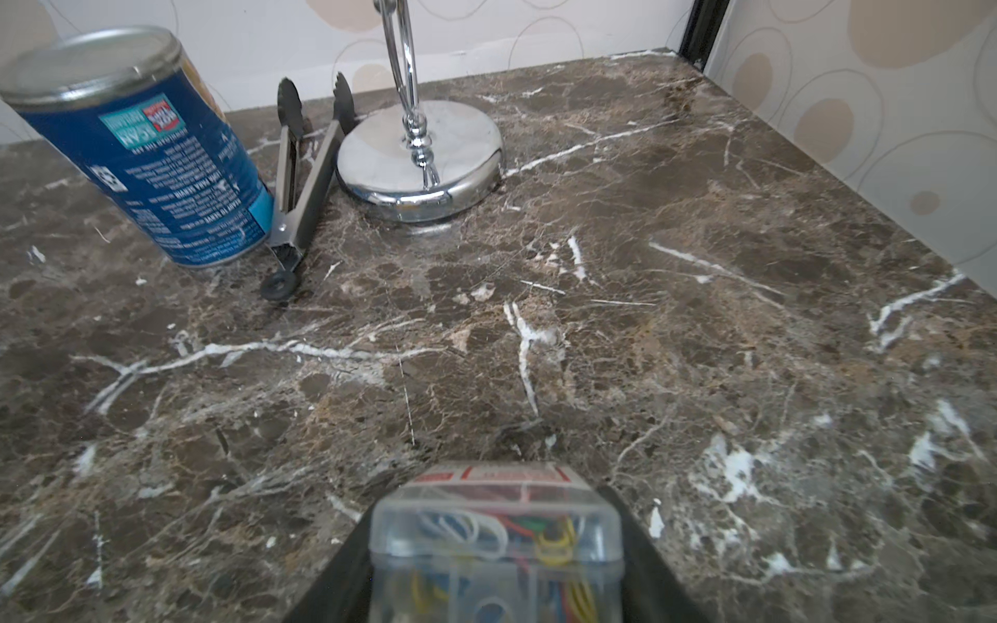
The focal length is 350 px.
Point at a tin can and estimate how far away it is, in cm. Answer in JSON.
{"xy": [109, 92], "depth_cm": 17.3}
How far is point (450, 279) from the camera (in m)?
0.239
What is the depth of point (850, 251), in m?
0.239
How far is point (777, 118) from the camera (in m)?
0.405
